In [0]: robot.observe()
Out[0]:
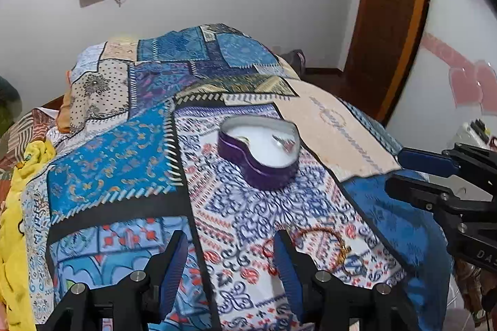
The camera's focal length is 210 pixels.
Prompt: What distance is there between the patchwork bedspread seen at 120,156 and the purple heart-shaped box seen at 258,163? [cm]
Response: 18.9 cm.

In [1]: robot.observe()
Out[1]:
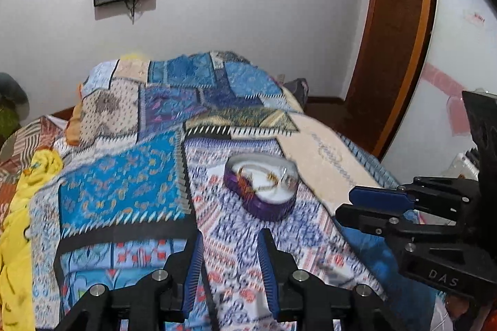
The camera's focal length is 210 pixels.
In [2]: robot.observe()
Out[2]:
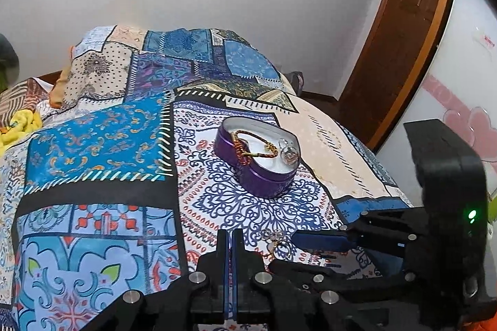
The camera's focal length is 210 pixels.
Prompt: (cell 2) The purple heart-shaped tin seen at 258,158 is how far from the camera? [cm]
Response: 21.1 cm.

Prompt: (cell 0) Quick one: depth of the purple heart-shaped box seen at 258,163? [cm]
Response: 20.4 cm.

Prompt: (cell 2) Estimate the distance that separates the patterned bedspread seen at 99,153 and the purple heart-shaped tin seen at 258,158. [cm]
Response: 17.7 cm.

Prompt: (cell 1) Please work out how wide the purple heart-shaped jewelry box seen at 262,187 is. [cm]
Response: 9.2 cm.

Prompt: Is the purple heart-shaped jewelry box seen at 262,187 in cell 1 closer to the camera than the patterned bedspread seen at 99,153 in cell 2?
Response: No.

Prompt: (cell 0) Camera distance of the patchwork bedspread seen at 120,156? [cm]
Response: 26.2 cm.

